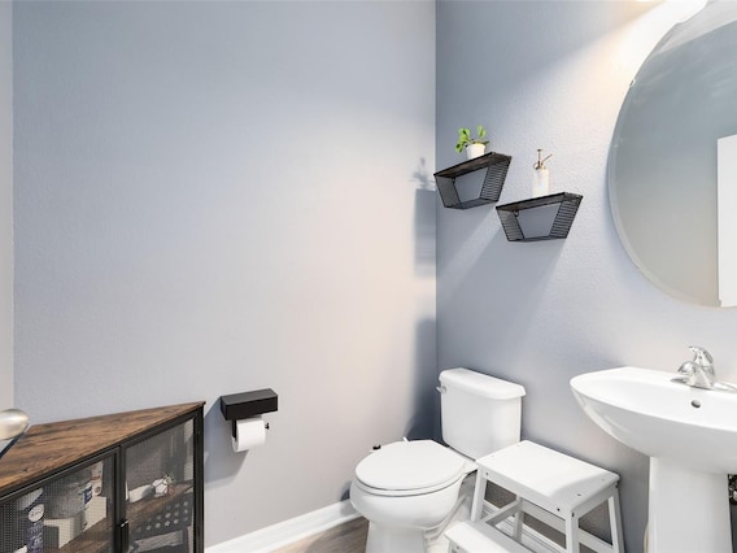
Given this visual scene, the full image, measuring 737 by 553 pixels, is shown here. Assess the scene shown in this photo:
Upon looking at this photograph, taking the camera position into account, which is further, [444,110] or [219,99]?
[444,110]

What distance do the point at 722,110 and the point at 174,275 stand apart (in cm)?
190

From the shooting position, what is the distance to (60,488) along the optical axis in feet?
3.48

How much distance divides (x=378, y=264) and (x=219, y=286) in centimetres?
76

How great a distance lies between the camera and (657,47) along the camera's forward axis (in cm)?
119

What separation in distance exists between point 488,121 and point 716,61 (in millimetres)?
846

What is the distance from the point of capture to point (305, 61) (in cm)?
175

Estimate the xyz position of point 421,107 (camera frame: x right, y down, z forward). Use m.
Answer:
(0.30, -0.94, 2.09)

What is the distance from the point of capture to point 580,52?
1.40 meters

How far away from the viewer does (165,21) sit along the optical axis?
1469 mm

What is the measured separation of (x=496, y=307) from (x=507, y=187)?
0.55m

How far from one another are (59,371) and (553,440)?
5.97 feet

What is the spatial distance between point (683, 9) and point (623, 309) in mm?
955

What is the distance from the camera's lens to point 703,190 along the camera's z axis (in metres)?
1.11

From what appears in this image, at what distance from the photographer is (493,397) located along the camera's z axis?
1.55 metres

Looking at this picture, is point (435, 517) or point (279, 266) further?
point (279, 266)

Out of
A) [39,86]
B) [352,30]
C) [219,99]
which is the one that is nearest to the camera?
[39,86]

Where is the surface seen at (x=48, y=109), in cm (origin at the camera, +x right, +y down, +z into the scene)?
(-106, -55, 129)

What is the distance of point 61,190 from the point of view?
131cm

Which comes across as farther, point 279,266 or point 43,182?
point 279,266

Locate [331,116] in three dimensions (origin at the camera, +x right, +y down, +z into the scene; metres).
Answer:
(-0.17, -0.77, 1.81)

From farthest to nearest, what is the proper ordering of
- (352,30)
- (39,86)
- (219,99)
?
(352,30)
(219,99)
(39,86)

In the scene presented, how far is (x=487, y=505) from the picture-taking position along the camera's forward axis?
1787mm
